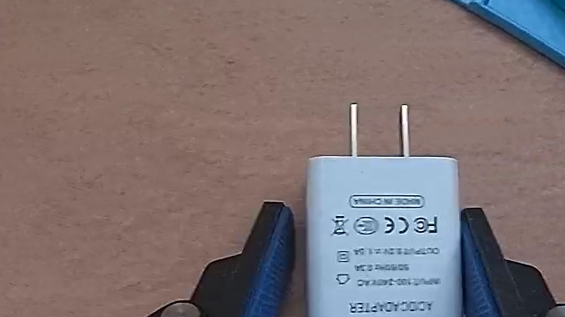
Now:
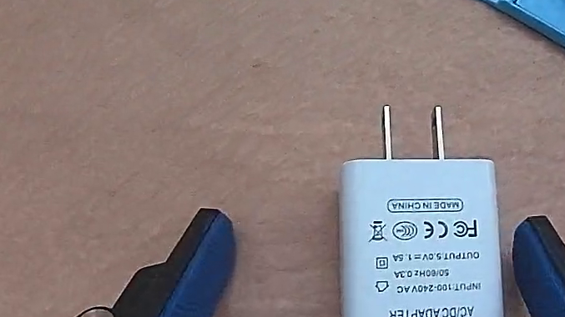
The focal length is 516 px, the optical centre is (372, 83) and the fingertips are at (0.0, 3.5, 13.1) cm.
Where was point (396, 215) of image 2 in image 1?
[358, 210]
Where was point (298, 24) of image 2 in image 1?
[270, 23]
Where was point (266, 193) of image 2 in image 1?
[235, 187]
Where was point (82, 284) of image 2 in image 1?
[57, 274]
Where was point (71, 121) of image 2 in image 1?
[48, 115]
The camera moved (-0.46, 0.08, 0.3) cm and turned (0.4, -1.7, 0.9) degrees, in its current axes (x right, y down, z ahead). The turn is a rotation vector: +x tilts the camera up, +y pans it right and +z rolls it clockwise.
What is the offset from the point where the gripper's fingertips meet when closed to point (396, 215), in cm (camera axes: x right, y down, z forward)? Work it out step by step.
In image 1: (358, 210)
Lens distortion: small
Without the rotation = (358, 210) rotated by (-0.4, 1.7, -0.9) degrees = (375, 214)
Disparity in x = 375 - 396 = -21 px
Pixels from centre = 375 - 372 = 3 px
Depth = (focal length × move right - pixels from centre × move ahead) / disparity = (516 × (-0.46) - 3 × 0.3) / (-21) = (-237.36 - 0.9) / (-21) = -238.26 / (-21) = 11.3 cm
Right of the camera = (x - centre x) × depth / focal length = (396 - 372) × 11.3 / 516 = 0.5 cm
Down from the camera = (y - centre y) × depth / focal length = (215 - 83) × 11.3 / 516 = 2.9 cm
Offset = (right, down, depth) - fingertips = (0.5, 2.9, 11.3) - (0.0, 3.5, 13.1) = (0.5, -0.6, -1.8) cm
Between the fingers? yes
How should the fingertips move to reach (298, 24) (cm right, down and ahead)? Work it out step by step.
In image 1: (270, 23)
Lens distortion: too large to triangulate
Depth by eye ≈ 15.0 cm
Right of the camera = (x - centre x) × depth / focal length = (298 - 372) × 15.0 / 516 = -2.2 cm
Down from the camera = (y - centre y) × depth / focal length = (24 - 83) × 15.0 / 516 = -1.7 cm
Offset = (right, down, depth) - fingertips = (-2.2, -1.7, 15.0) - (0.0, 3.5, 13.1) = (-2.2, -5.2, 1.9) cm
Between the fingers? no
